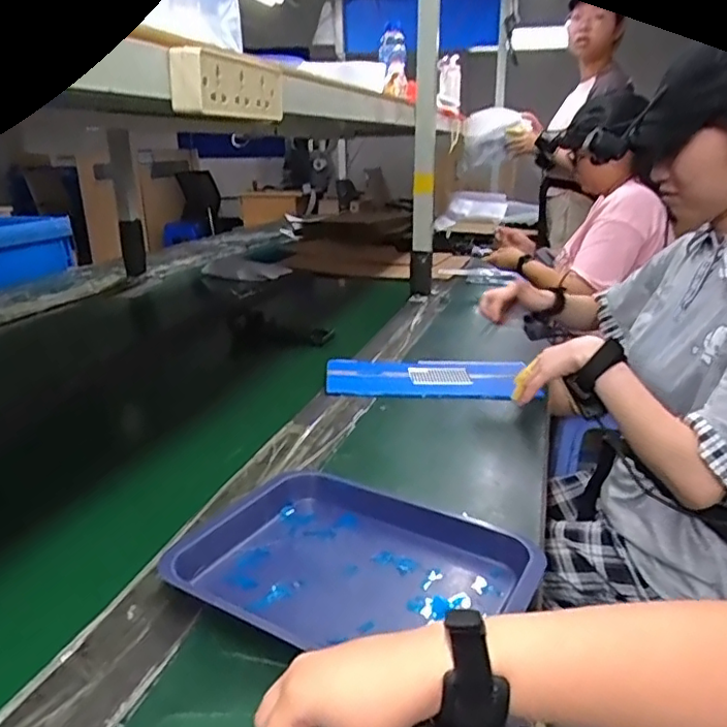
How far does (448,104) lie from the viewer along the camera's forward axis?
211.9cm

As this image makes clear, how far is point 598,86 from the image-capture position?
6.243 ft

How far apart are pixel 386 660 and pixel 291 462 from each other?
1.383ft

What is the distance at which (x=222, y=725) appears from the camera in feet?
1.354

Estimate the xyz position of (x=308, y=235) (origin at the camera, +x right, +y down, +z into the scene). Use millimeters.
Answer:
(-228, -527, 2564)

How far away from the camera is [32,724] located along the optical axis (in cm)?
40.9

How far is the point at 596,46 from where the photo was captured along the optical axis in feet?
6.184

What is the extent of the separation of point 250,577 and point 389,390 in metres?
0.467

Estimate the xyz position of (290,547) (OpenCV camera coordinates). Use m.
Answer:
(-0.069, 0.175, 0.590)

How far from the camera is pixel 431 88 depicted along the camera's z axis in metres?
1.374

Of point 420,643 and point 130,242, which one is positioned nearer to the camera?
point 420,643

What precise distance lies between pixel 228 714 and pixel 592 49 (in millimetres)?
2099

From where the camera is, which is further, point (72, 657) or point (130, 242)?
point (130, 242)

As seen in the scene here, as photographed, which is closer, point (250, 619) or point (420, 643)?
point (420, 643)

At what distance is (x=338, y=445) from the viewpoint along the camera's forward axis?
31.61 inches

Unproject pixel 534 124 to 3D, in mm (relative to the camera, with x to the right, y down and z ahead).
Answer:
(563, -788, 2046)

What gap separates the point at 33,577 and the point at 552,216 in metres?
2.032

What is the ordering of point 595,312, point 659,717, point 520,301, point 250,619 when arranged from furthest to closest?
point 595,312
point 520,301
point 250,619
point 659,717

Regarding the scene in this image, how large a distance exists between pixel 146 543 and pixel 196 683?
0.416 m

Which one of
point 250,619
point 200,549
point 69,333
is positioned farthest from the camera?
point 69,333

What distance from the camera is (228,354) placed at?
4.127 feet

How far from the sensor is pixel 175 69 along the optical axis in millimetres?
523

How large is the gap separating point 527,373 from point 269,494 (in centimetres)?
43.8
